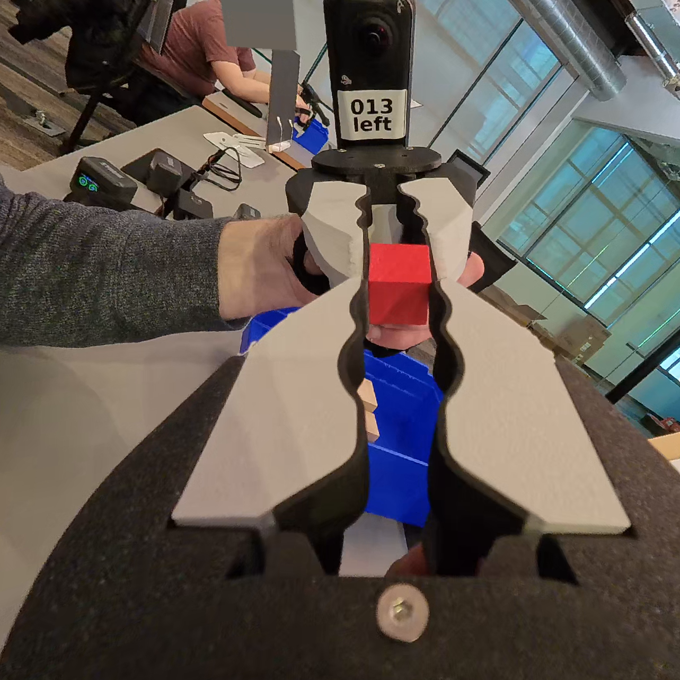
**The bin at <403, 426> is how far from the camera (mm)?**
approx. 668 millimetres

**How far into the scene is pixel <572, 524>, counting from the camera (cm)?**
approx. 5.9 centimetres

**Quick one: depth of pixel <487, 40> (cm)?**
approx. 437.1 centimetres

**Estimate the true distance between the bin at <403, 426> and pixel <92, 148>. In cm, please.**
approx. 79.8 centimetres

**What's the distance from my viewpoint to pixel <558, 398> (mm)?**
approx. 79 millimetres

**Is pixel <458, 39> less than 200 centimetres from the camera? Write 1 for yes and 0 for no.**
0

